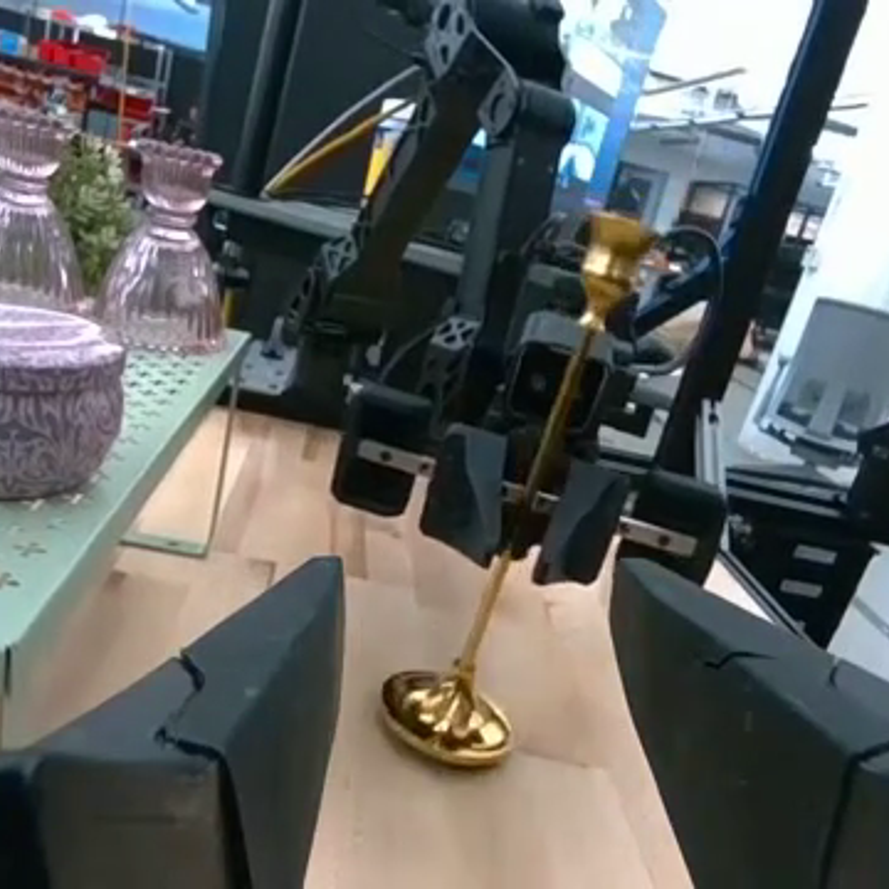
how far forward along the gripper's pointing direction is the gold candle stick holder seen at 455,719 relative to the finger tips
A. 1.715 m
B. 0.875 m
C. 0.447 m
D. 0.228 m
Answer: D. 0.228 m
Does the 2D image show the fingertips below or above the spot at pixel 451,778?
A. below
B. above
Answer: B. above
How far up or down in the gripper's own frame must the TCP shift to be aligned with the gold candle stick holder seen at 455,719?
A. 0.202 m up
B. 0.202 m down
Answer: B. 0.202 m down
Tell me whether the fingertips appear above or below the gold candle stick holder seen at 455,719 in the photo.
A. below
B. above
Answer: B. above
